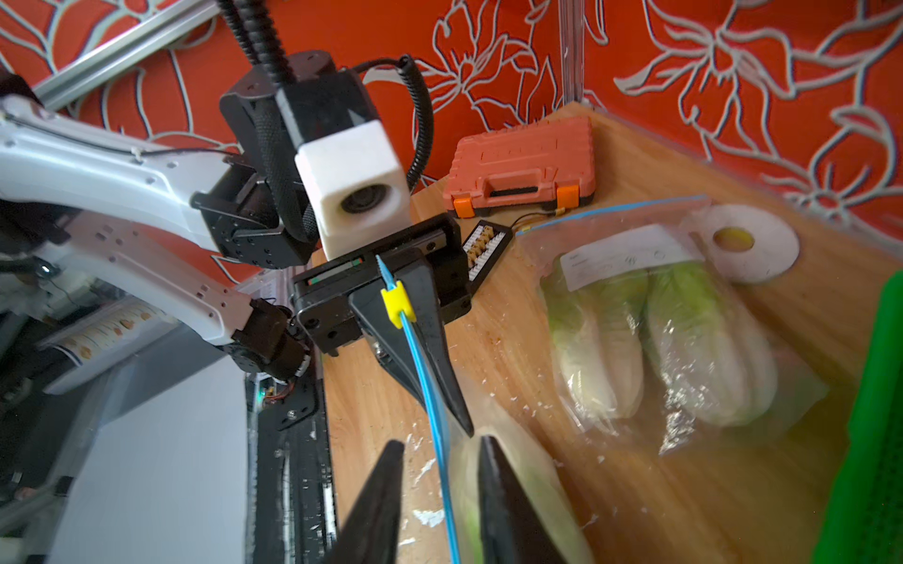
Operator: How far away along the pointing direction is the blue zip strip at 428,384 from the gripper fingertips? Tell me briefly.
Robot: 3.2 centimeters ahead.
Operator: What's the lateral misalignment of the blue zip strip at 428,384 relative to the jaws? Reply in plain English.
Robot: 0.6 centimeters to the left to line up with the blue zip strip at 428,384.
